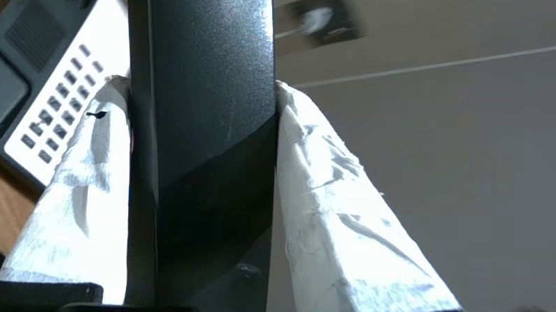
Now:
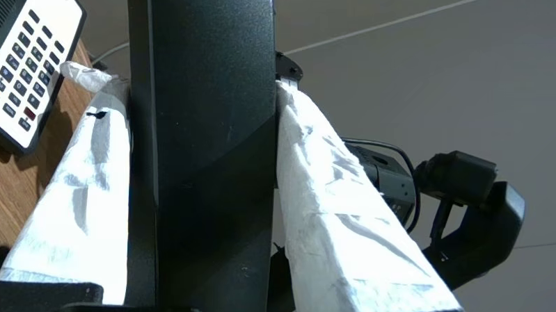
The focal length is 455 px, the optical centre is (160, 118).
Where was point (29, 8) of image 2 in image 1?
[80, 42]
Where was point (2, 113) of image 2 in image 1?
[37, 160]
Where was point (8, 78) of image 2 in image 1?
[48, 121]
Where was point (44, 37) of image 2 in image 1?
[93, 73]
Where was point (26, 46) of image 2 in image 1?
[72, 84]
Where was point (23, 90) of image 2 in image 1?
[63, 133]
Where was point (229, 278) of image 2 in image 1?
moved
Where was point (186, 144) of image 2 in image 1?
moved
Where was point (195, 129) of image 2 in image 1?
moved
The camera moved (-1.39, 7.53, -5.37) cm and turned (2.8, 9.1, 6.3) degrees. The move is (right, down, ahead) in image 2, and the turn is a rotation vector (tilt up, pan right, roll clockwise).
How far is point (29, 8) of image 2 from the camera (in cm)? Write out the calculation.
In image 1: (80, 42)
Lens distortion: small
Without the rotation = (80, 42) rotated by (-2.8, -9.1, -6.3) degrees = (-3, 76)
Parallax in y = 76 − 8 = 68 px
Pixels from centre = 76 − 118 = -42 px
Depth = (focal length × move down − pixels from centre × move ahead) / parallax = (455 × 7.53 − (-42) × (-5.37)) / 68 = (3426.15 − 225.54) / 68 = 3200.61 / 68 = 47.1 cm
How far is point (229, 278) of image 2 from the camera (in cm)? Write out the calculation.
In image 1: it moved, so can't triangulate
Depth by eye ≈ 10.5 cm
